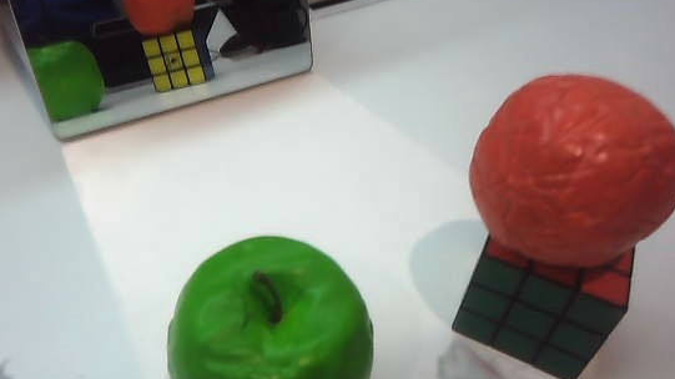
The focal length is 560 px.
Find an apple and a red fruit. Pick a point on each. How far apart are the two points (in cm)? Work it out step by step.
Apple: at (270, 347), depth: about 19.3 cm
Red fruit: at (573, 185), depth: about 19.4 cm
Difference in the image plane: about 11.7 cm
Depth difference = 19.4 - 19.3 = 0.1 cm
Straight-line distance = sqrt(difference in the image plane^2 + depth difference^2) = sqrt(11.7^2 + 0.1^2) = 11.7 cm
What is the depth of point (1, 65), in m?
0.434
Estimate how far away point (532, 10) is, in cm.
53.8
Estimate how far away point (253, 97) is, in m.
0.416
